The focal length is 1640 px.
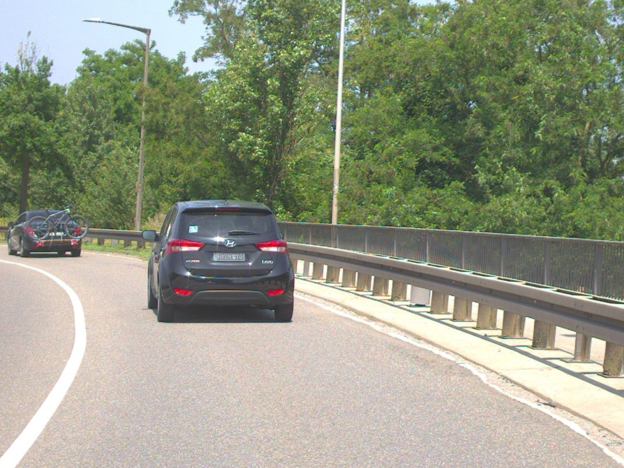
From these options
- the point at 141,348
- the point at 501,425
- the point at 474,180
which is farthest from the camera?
the point at 474,180

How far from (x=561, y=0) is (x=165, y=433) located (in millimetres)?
34278

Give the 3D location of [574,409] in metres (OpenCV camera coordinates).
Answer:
(1.93, 1.28, 12.06)

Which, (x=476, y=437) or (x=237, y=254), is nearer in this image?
(x=476, y=437)

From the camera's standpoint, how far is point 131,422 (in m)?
11.5

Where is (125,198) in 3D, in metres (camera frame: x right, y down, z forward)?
(-8.54, -1.59, 75.54)

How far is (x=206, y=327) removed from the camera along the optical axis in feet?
67.5

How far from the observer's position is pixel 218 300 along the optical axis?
66.7ft

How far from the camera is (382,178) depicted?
139ft

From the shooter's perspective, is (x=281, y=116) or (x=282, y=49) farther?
(x=282, y=49)

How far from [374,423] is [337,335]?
782cm

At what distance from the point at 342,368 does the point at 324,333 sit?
14.3 ft

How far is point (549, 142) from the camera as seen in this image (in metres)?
43.9

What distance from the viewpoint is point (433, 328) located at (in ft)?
64.1

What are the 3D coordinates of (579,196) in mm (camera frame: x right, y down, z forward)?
(6729, -954, 41293)

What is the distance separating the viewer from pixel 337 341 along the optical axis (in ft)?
61.0

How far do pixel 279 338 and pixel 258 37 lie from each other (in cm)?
3306

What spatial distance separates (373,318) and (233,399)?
9.24 m

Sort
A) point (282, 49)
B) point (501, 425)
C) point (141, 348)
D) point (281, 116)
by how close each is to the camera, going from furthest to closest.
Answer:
point (282, 49) > point (281, 116) > point (141, 348) > point (501, 425)

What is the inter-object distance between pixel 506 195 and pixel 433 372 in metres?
25.8

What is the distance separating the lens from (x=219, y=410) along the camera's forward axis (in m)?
12.2

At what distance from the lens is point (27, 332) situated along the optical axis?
1979 centimetres

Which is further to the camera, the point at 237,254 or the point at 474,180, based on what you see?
the point at 474,180
